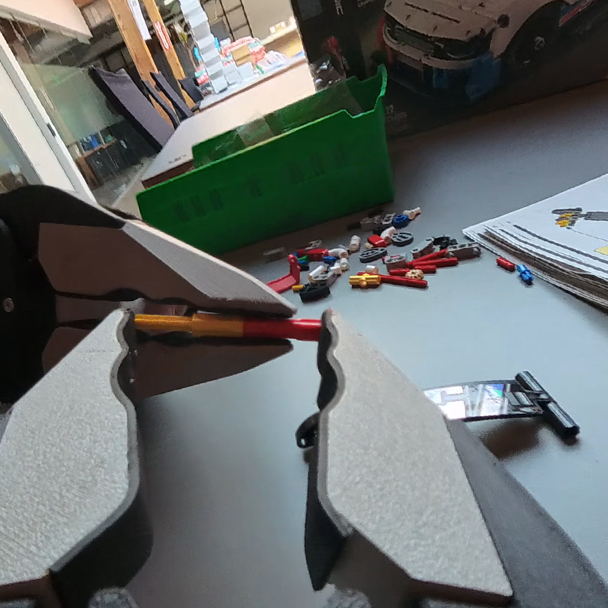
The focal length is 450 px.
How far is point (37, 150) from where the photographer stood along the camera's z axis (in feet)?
14.436

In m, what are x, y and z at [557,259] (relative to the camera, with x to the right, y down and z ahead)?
(0.145, -0.022, 0.303)

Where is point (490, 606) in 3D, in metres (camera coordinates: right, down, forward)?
(0.024, 0.041, 0.061)

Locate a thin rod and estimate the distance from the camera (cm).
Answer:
[232, 327], 13.7 cm

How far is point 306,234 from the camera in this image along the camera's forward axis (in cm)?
51.5

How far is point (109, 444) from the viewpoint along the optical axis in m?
0.077

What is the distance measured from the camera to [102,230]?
0.494ft

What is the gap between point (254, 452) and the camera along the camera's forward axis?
25.1 cm

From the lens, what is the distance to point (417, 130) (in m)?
0.695

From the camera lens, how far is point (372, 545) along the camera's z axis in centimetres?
6.6

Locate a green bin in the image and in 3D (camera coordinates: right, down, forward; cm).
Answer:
(273, 191), at (-3.8, -11.6, 50.8)

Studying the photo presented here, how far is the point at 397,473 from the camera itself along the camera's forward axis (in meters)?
0.080
